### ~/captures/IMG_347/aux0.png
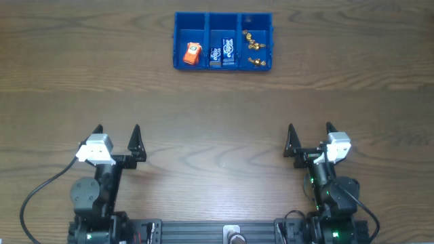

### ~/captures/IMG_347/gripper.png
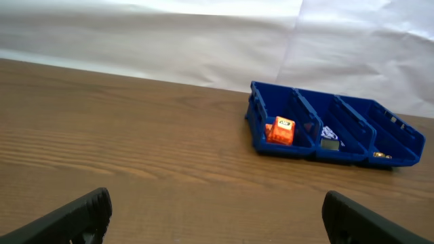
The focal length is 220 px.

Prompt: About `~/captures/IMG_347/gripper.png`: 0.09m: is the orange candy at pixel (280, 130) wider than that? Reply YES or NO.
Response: NO

